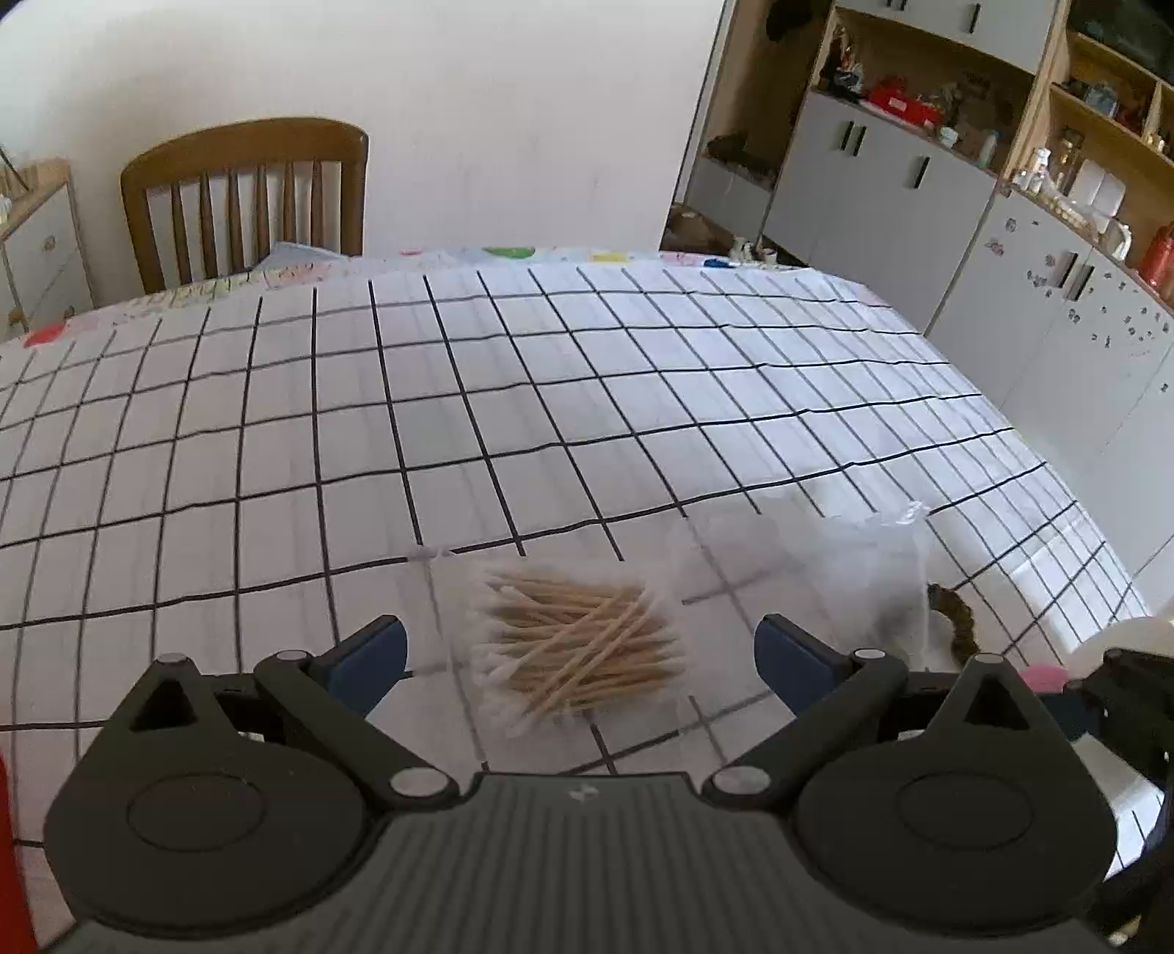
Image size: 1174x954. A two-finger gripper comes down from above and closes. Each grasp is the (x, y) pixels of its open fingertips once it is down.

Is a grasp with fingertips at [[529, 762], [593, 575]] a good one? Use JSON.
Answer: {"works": true}

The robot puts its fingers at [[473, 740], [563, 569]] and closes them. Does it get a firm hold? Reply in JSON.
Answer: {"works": true}

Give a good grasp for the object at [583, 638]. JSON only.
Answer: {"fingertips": [[554, 566], [588, 746]]}

